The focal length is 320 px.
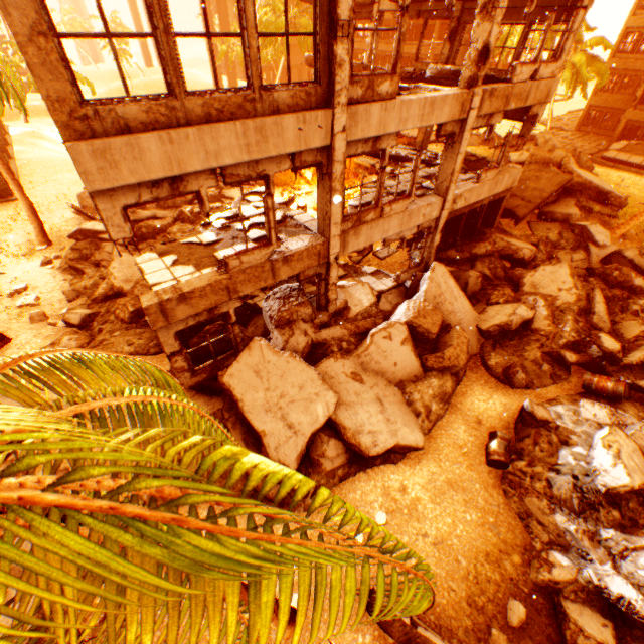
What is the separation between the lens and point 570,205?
1644 cm

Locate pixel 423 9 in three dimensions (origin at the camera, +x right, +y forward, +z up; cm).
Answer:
(462, 1470, 1427)

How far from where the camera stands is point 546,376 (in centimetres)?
1011

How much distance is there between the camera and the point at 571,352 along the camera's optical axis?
10.0 meters

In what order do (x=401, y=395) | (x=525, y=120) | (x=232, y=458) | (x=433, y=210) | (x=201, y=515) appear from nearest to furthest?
(x=232, y=458) → (x=201, y=515) → (x=401, y=395) → (x=433, y=210) → (x=525, y=120)

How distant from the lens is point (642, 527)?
6746 millimetres

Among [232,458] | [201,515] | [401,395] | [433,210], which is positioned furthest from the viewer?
[433,210]

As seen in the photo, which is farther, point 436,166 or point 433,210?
point 436,166

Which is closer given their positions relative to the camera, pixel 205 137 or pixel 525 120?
pixel 205 137

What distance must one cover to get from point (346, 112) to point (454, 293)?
23.3 ft

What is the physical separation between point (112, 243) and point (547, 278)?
18.0 meters

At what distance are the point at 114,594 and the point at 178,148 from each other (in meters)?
6.18

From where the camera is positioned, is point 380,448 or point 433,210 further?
point 433,210

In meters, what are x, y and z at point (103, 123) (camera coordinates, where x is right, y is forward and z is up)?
(-3.25, 4.78, 2.95)

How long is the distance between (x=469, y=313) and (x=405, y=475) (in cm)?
622

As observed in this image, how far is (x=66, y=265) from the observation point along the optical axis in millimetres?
14125

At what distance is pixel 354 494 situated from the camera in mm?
7820

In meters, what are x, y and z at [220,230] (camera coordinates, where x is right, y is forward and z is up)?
(-2.90, 9.22, 2.61)

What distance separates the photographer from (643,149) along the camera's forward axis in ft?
87.0

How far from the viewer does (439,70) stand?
10445 mm

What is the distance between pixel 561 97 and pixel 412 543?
70.4 m

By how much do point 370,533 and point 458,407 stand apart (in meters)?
8.96

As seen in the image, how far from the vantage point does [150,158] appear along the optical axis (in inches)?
208
